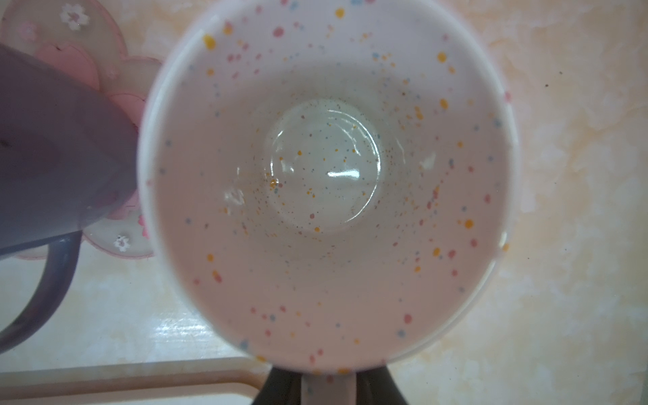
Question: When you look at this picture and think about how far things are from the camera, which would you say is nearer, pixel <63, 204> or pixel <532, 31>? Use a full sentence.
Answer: Pixel <63, 204> and pixel <532, 31> differ in depth, and the closer of them is pixel <63, 204>.

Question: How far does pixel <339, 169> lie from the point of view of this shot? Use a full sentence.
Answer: Looking through the camera, pixel <339, 169> is about 0.146 m away.

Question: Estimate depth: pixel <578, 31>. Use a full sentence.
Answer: Seen from the camera, pixel <578, 31> lies at a depth of 0.157 m.

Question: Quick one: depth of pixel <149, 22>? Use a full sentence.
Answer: The distance between the camera and pixel <149, 22> comes out to 0.135 m.

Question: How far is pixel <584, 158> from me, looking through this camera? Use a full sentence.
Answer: The distance between the lens and pixel <584, 158> is 0.168 m.

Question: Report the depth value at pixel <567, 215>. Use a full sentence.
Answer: The distance between the lens and pixel <567, 215> is 0.173 m.

